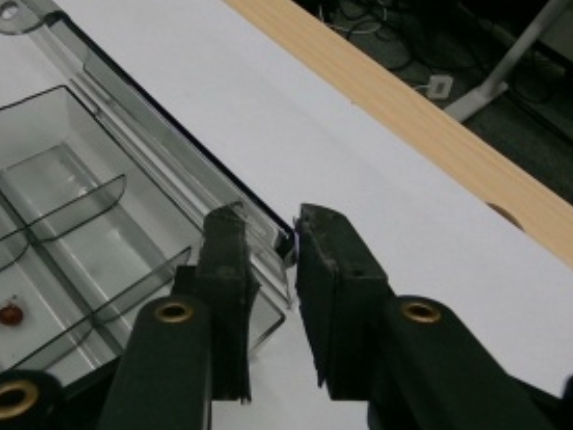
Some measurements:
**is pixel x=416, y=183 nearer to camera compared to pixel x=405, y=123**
Yes.

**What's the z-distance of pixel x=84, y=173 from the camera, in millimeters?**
It's about 267 millimeters away.

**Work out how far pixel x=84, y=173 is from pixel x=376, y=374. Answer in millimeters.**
Roughly 241 millimeters in a straight line.

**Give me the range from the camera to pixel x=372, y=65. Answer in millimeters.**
461 millimeters.

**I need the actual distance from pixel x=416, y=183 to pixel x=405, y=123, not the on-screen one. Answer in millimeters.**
I get 99 millimeters.

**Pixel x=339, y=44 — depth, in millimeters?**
Roughly 467 millimeters from the viewpoint.

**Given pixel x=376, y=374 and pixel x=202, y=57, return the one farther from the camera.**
Pixel x=202, y=57 is further away.

